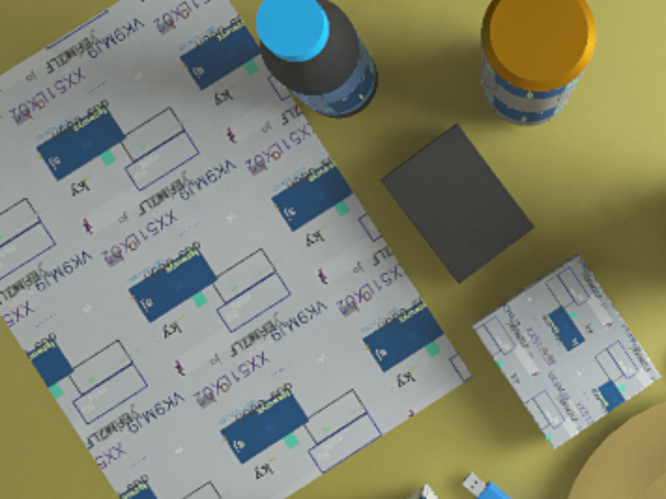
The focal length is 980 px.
<question>Calculate the distance from the box at <565, 350> to the bottle at <317, 53>. (Unit: centimeters) Round it. Format: JSON</question>
<answer>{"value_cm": 22}</answer>
<question>Guess how far the surface at <193, 146> is from the lens. (Unit: centimeters) Round it. Format: JSON</question>
<answer>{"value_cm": 60}</answer>
<question>Find the distance between the surface at <438, 357> and the surface at <227, 342>. (Unit: centimeters) Round it. Format: JSON</question>
<answer>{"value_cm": 12}</answer>
<question>Determine whether the box at <565, 350> is positioned at a distance of less than 30 centimeters from the camera. Format: JSON</question>
<answer>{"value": false}</answer>
<question>I'd like the distance from the camera to the bottle at <317, 53>. (Unit: centimeters) Round it. Format: JSON</question>
<answer>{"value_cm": 45}</answer>
<question>How far is the surface at <438, 357> from me, looking through this camera (centimeters)? Round it. Format: JSON</question>
<answer>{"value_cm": 58}</answer>
